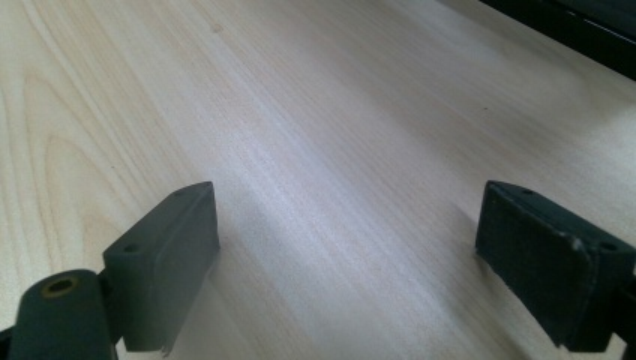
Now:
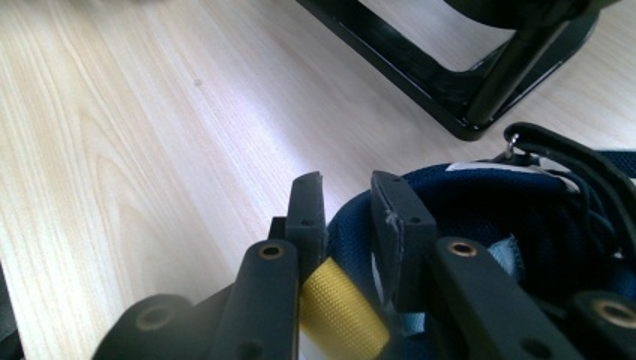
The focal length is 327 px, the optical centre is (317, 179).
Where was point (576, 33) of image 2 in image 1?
out of view
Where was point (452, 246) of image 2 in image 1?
on the gripper
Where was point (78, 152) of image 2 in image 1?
[15, 131]
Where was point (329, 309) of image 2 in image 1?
out of view
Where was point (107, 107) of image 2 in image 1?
[71, 65]
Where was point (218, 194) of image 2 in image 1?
[265, 190]
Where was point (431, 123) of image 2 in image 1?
[596, 69]
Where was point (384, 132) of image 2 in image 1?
[527, 85]
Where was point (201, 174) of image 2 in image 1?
[232, 159]
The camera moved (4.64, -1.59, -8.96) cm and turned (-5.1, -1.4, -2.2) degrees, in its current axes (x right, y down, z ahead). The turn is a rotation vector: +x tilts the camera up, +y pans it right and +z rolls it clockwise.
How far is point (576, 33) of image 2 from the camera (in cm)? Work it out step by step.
Match in image 1: out of view, so can't triangulate
Depth by eye: about 23.2 cm
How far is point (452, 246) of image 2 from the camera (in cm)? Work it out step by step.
Match in image 1: it moves with the camera, so can't triangulate
Depth by eye: about 7.0 cm
